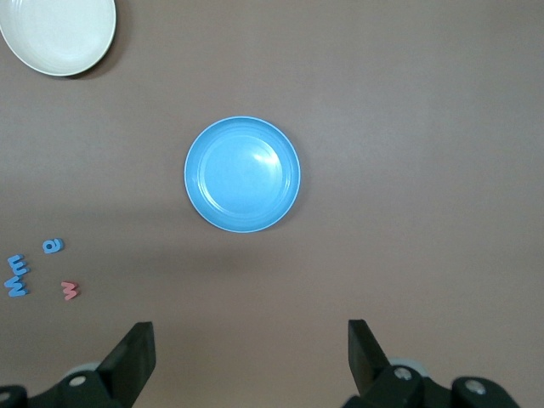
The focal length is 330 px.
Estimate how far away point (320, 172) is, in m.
0.580
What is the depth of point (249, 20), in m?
0.556
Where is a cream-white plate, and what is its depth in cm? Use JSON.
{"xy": [59, 37], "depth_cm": 56.5}
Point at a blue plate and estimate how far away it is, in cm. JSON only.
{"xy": [242, 166], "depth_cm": 57.7}
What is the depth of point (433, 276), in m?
0.593
